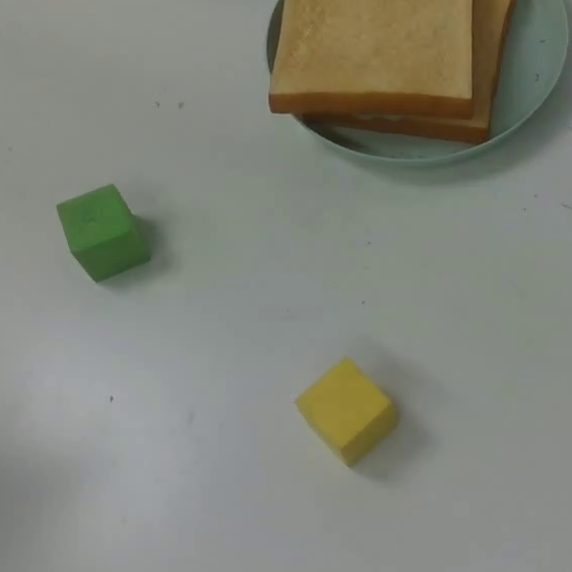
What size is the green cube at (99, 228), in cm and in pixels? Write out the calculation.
Real size ~ 4.8 cm
Endpoints: (85, 193), (119, 273)
Apparent size = sqrt((119 - 85)**2 + (273 - 193)**2) = 87 px
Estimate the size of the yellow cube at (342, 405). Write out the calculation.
Real size ~ 4.4 cm
Endpoints: (319, 380), (377, 442)
Apparent size = sqrt((377 - 319)**2 + (442 - 380)**2) = 85 px
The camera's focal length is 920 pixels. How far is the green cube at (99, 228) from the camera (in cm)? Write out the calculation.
Depth = focal length * real size / apparent size = 920 * 4.8 / 87 = 50.8 cm
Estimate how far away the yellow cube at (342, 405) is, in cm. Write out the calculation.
Depth = focal length * real size / apparent size = 920 * 4.4 / 85 = 47.6 cm
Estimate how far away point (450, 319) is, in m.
0.506
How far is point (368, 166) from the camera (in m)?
0.552
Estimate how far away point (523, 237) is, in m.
0.524
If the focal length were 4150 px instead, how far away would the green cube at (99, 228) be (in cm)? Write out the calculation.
Depth = focal length * real size / apparent size = 4150 * 4.8 / 87 = 229.0 cm
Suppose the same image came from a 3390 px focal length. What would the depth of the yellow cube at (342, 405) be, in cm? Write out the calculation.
Depth = focal length * real size / apparent size = 3390 * 4.4 / 85 = 175.5 cm
